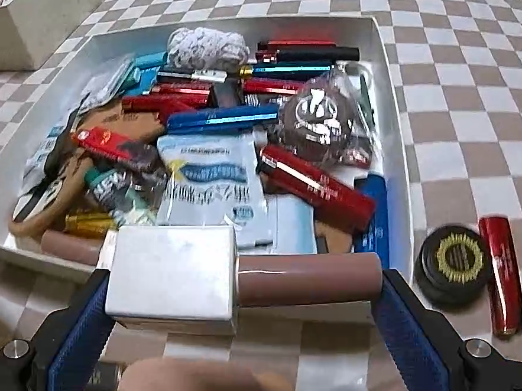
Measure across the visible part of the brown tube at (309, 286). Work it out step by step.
Physical size ~ 1.4 cm
Edges: (308, 255), (310, 304)
Size in the image = sqrt((310 - 308)**2 + (304 - 255)**2) = 49 px
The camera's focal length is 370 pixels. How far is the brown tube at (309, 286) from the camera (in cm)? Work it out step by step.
Depth = focal length * physical size / size in the image = 370 * 1.4 / 49 = 10.6 cm
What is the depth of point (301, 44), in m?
0.34
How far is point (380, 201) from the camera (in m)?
0.23
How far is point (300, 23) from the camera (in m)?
0.33
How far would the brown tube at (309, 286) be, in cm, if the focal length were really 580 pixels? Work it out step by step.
Depth = focal length * physical size / size in the image = 580 * 1.4 / 49 = 16.6 cm
